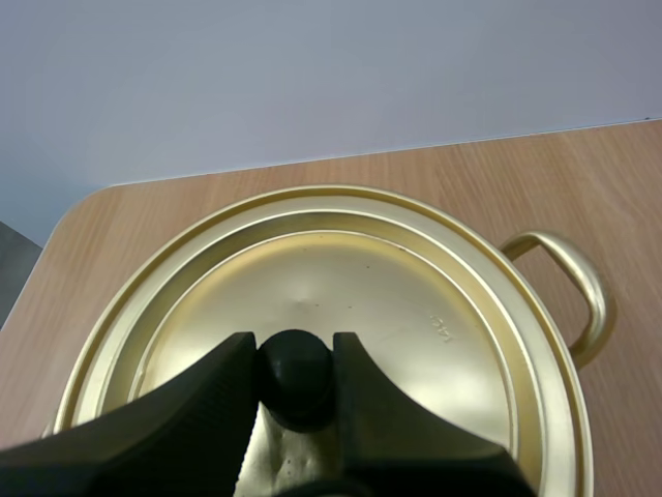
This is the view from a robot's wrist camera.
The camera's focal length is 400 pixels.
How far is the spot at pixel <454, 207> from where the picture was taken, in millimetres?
about 277mm
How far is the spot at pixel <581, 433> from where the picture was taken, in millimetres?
about 116mm
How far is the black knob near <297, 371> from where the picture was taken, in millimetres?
about 106mm
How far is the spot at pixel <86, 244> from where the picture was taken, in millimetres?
about 330mm
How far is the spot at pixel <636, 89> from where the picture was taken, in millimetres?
about 267mm
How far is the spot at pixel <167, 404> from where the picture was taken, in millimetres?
about 76mm
